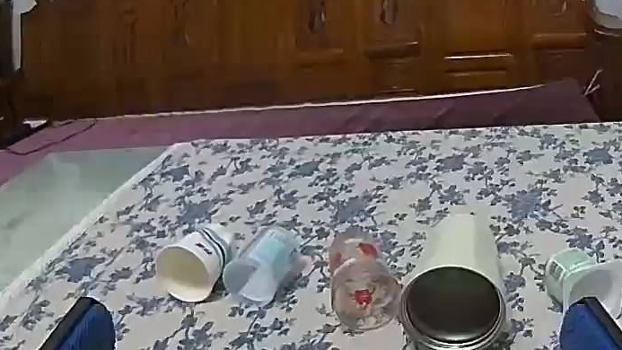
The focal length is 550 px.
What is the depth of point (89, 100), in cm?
194.2
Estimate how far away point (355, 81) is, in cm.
164.8
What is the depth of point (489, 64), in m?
1.53
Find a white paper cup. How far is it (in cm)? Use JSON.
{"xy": [188, 268], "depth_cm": 57.4}
